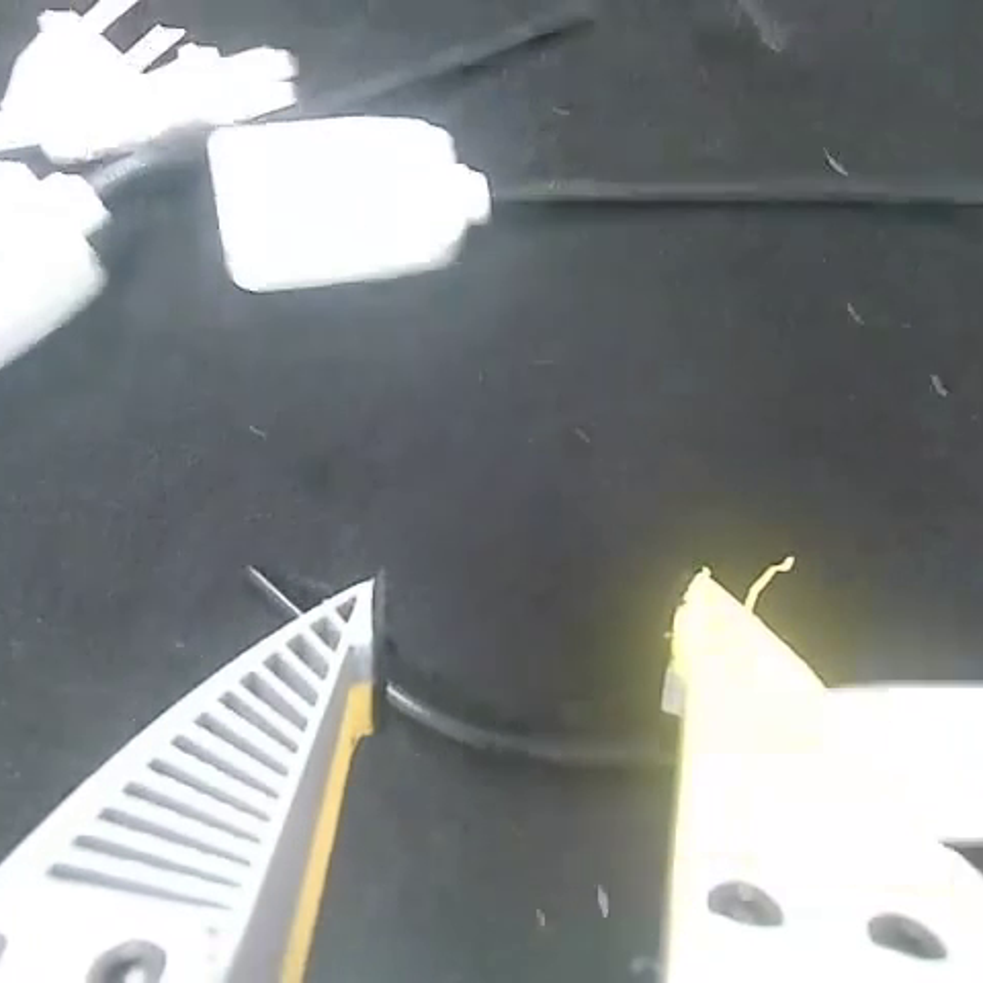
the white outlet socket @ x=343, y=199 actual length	6.2 centimeters.
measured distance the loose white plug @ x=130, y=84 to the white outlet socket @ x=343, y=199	5.4 centimeters.
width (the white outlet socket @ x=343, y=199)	3.6 centimeters.
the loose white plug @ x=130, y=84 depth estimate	20.7 centimeters.
